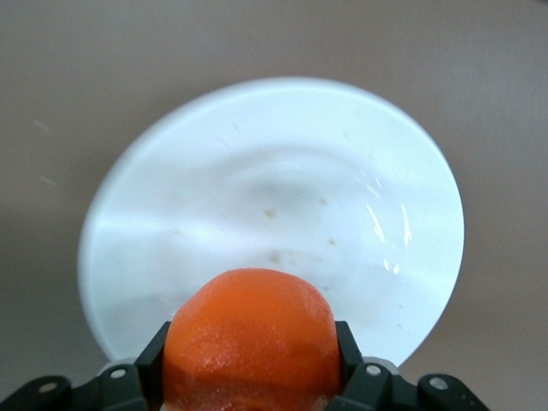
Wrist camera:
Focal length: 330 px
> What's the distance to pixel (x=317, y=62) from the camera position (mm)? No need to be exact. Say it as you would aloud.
One hundred eighty-eight millimetres.
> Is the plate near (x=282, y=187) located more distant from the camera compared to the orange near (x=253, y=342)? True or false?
True.
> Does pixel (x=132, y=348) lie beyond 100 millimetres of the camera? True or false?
True.
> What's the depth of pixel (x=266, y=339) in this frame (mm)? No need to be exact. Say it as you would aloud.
One hundred nine millimetres.
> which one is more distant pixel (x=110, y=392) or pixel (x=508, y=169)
Pixel (x=508, y=169).
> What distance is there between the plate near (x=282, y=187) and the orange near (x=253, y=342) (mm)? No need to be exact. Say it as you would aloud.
One hundred ten millimetres.
